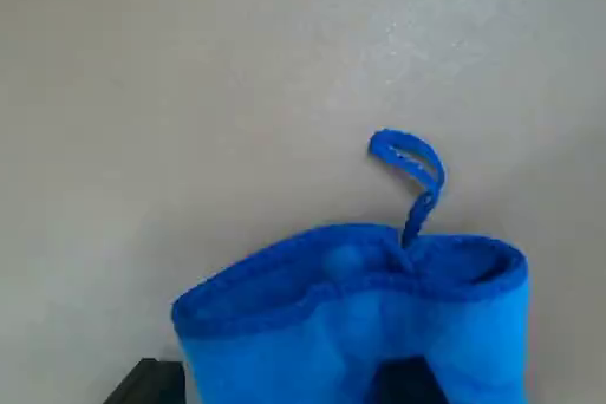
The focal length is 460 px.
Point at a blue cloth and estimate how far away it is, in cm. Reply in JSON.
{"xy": [288, 334], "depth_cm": 12.8}
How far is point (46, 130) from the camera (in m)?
0.164
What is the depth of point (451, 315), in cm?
12.6
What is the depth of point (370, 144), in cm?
15.6
